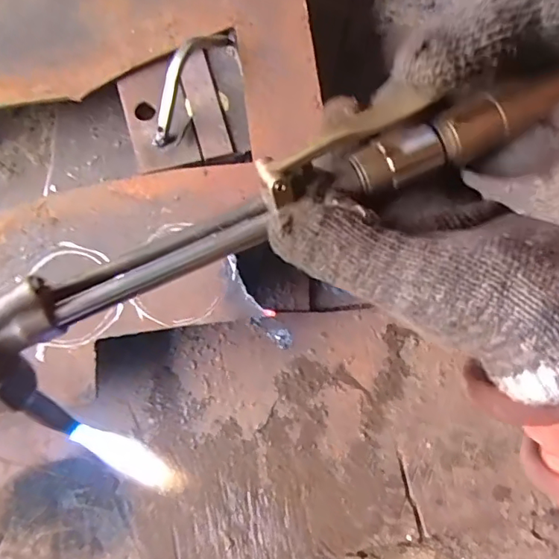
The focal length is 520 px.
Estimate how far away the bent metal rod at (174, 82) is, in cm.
49.4
